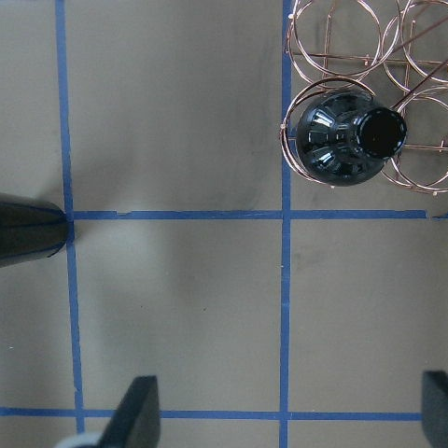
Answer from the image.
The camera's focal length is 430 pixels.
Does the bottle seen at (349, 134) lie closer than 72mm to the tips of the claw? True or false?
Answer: false
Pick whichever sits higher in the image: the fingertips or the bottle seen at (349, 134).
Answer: the bottle seen at (349, 134)
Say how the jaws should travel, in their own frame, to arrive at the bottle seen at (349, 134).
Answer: 40mm to the right, then 97mm up, then 90mm forward
